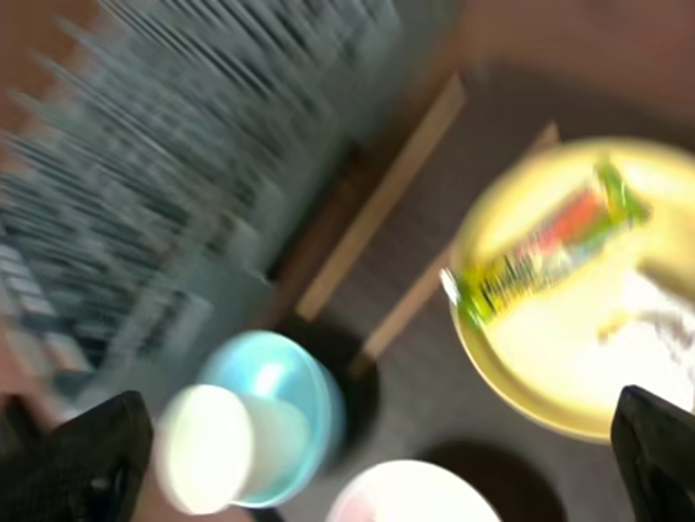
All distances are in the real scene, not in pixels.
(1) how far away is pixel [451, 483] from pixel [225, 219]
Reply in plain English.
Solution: From pixel [225, 219] to pixel [451, 483] it is 0.246 m.
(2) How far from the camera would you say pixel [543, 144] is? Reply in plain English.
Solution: From where the picture was taken, pixel [543, 144] is about 0.345 m away.
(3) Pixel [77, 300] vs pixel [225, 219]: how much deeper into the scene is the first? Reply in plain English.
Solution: Depth-wise, pixel [77, 300] exceeds pixel [225, 219] by 0.160 m.
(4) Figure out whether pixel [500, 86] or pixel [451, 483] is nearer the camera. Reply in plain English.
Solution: Between pixel [451, 483] and pixel [500, 86], the one that comes first in depth is pixel [451, 483].
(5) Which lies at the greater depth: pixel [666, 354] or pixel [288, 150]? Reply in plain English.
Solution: Comparing pixel [666, 354] with pixel [288, 150], the object at greater depth is pixel [288, 150].
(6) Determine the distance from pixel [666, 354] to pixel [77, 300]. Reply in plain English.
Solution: The 3D distance between pixel [666, 354] and pixel [77, 300] comes to 0.547 m.
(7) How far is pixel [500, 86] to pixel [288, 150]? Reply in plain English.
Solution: Between pixel [500, 86] and pixel [288, 150], the distance is 0.181 m.
